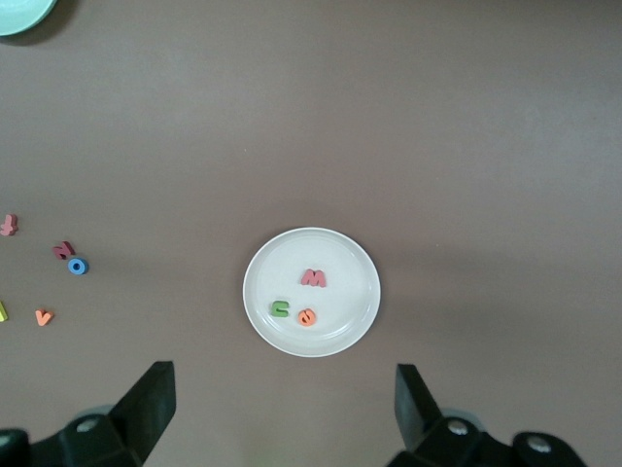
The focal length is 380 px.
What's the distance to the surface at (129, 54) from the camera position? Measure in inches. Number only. 19.8
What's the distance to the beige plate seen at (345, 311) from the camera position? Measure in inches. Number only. 22.3
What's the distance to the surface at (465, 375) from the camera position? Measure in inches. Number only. 23.2
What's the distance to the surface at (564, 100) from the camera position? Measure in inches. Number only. 19.7
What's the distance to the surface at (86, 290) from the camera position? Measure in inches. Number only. 22.7
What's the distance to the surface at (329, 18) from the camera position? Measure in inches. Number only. 19.2
